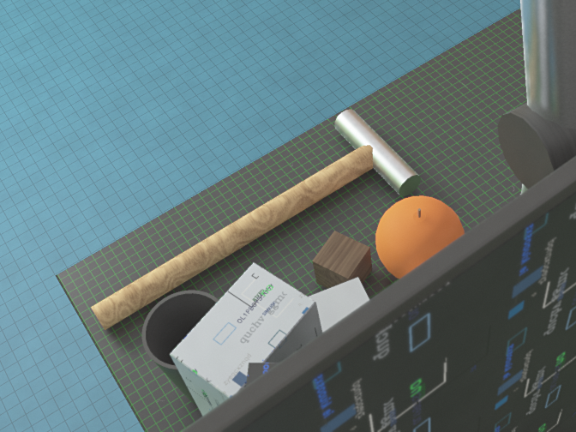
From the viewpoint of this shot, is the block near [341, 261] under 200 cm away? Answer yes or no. yes
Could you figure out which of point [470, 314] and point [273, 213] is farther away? point [273, 213]
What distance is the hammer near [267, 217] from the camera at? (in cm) 83.3 cm
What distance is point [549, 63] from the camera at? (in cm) 58.8 cm
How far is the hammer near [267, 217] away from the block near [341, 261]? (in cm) 9.6 cm
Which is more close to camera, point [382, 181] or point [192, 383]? point [192, 383]
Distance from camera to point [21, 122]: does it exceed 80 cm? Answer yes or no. yes
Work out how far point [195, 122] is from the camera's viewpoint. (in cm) 177.7 cm
